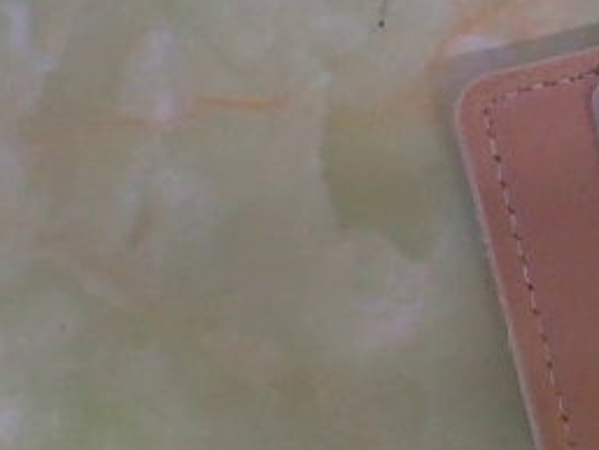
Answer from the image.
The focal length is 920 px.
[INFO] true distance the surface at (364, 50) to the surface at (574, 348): 4.3cm
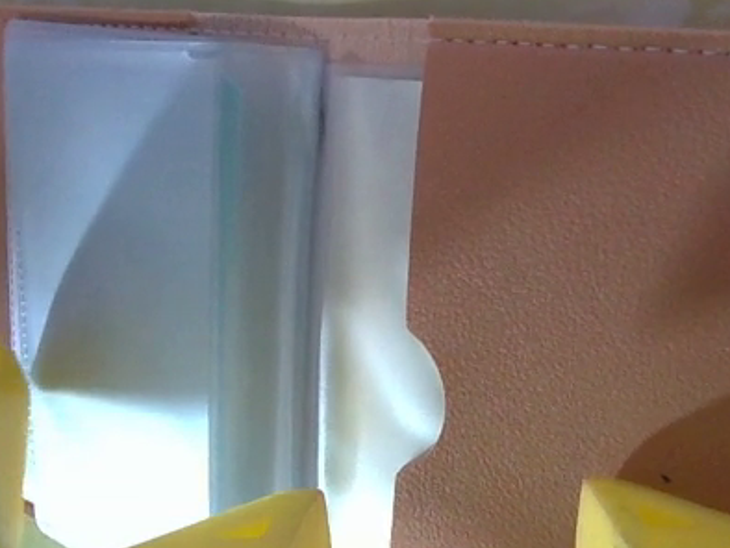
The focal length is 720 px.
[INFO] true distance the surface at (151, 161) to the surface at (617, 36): 7.3cm
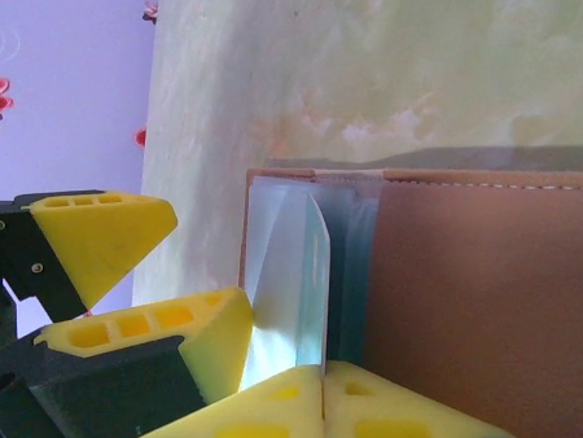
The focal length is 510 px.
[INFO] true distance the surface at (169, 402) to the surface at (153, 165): 42.4cm
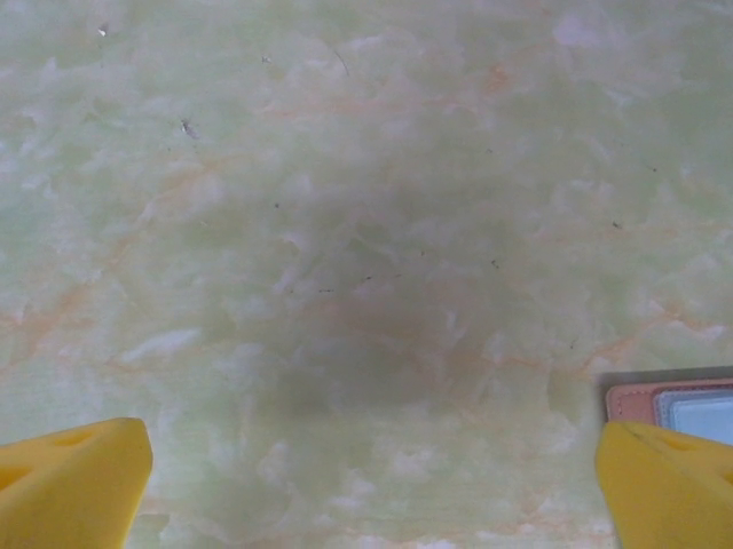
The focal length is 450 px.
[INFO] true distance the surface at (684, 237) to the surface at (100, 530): 21.3cm
